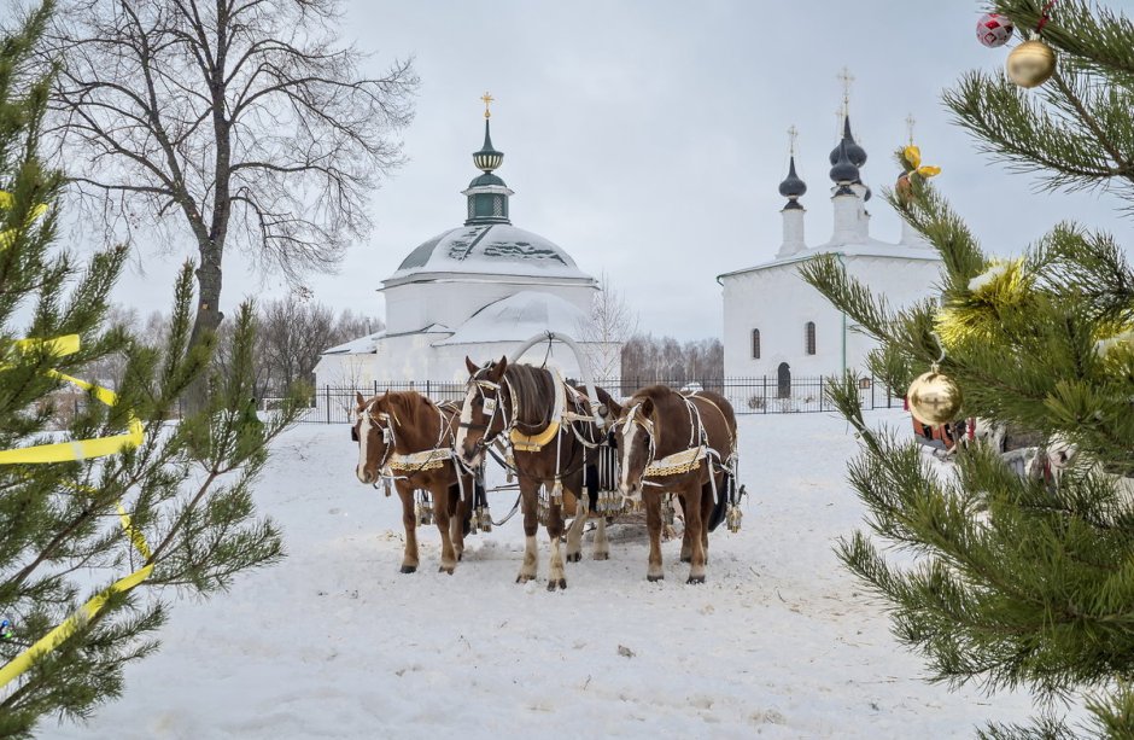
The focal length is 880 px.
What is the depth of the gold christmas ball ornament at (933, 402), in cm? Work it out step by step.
Edges: (933, 371), (933, 426)
True size ≈ 14.3 cm
Size in pixels = 426 - 371 = 55 px
Depth = focal length · true size / size in pixels = 880 · 14.3 / 55 = 228.8 cm
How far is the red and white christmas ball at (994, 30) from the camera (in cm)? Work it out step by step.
Edges: (975, 30), (1014, 30)
True size ≈ 9.8 cm
Size in pixels = 1014 - 975 = 39 px
Depth = focal length · true size / size in pixels = 880 · 9.8 / 39 = 221.1 cm
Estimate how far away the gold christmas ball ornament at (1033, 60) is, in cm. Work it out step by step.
Edges: (1006, 64), (1056, 64)
True size ≈ 12.2 cm
Size in pixels = 1056 - 1006 = 50 px
Depth = focal length · true size / size in pixels = 880 · 12.2 / 50 = 214.7 cm
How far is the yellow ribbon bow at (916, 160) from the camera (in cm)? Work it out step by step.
Edges: (904, 146), (936, 176)
True size ≈ 13.3 cm
Size in pixels = √((936 - 904)² + (176 - 146)²) = 44 px
Depth = focal length · true size / size in pixels = 880 · 13.3 / 44 = 266.0 cm
